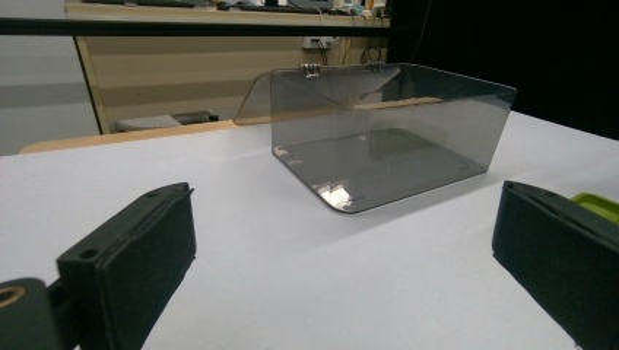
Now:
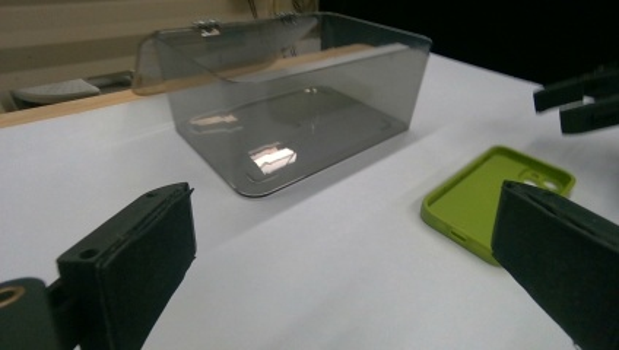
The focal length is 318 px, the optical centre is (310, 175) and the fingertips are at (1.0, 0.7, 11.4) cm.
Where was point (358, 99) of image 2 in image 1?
[435, 142]
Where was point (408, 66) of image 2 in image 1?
[489, 113]
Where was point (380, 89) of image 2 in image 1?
[458, 134]
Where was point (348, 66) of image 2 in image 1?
[428, 111]
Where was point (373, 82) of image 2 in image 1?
[451, 127]
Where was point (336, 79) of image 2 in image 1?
[414, 123]
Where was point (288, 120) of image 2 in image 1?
[372, 153]
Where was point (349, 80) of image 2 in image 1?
[427, 125]
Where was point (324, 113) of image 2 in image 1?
[403, 151]
